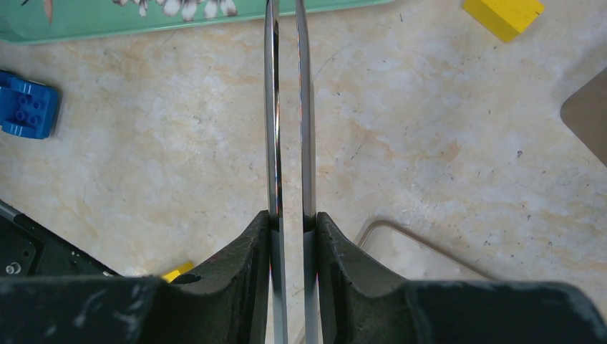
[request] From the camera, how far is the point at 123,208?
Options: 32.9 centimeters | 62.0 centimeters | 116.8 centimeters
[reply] 32.9 centimeters
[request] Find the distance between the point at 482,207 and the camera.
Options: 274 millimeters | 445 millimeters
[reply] 274 millimeters
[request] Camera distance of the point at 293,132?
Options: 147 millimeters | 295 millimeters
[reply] 295 millimeters
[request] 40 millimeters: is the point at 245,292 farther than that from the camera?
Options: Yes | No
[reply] Yes
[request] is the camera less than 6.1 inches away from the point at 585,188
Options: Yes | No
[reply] No
